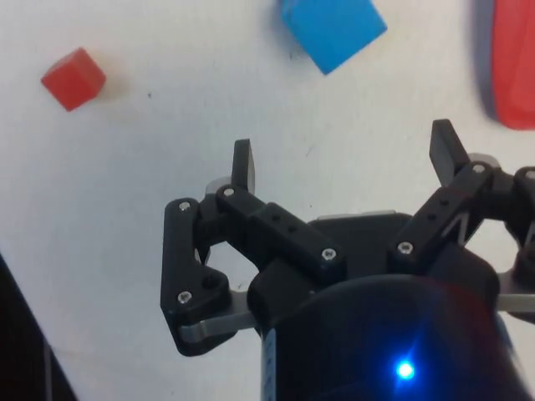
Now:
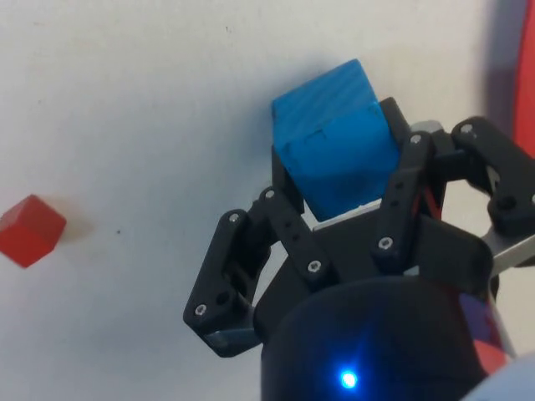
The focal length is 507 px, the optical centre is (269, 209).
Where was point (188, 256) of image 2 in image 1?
[207, 127]
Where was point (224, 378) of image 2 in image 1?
[223, 255]
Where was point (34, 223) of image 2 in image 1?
[83, 68]
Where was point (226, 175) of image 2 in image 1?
[250, 49]
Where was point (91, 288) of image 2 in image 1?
[119, 149]
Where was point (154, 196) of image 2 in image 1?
[185, 63]
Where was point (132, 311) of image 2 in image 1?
[151, 177]
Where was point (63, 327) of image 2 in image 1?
[89, 185]
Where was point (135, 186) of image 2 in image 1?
[171, 51]
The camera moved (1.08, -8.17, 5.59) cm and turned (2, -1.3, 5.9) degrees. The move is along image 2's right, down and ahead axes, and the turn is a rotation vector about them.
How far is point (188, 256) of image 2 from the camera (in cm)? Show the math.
Match in image 1: (207, 127)
Lens distortion: small
Without the rotation = (207, 127) rotated by (-2, 1.3, -5.9) degrees = (212, 151)
Disparity in y = 151 - 256 = -105 px
Pixels from centre = 151 - 209 = -58 px
Depth = (focal length * move down - pixels from centre * move ahead) / disparity = (507 * (-8.17) - (-58) * 5.59) / (-105) = (-4142.19 - (-324.22)) / (-105) = -3817.97 / (-105) = 36.4 cm
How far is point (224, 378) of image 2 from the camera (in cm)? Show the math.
Match in image 1: (223, 255)
Lens distortion: small
Without the rotation = (223, 255) rotated by (-2, 1.3, -5.9) degrees = (240, 277)
Disparity in y = 277 - 378 = -101 px
Pixels from centre = 277 - 209 = 68 px
Depth = (focal length * move down - pixels from centre * move ahead) / disparity = (507 * (-8.17) - 68 * 5.59) / (-101) = (-4142.19 - 380.12) / (-101) = -4522.31 / (-101) = 44.8 cm
